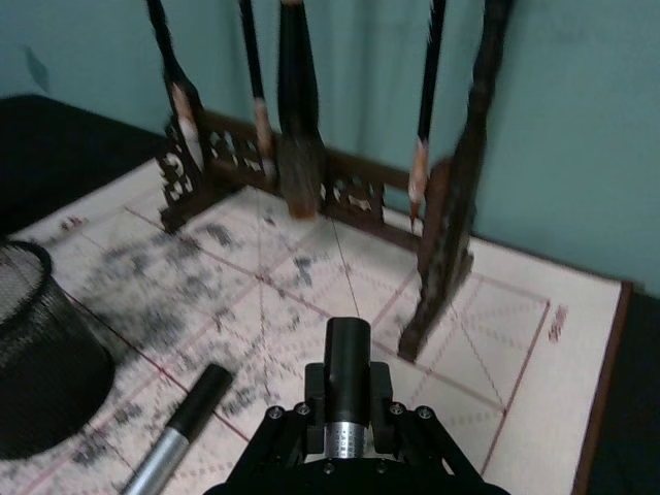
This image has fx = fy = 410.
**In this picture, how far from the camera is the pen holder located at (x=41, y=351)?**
21.2 centimeters

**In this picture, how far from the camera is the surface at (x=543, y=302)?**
29.5 centimeters

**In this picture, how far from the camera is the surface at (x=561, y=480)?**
20.9 centimeters

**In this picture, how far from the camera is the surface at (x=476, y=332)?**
28.1 centimeters

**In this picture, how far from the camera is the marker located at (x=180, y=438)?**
22.6 centimeters

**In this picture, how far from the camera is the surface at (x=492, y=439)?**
22.6 centimeters

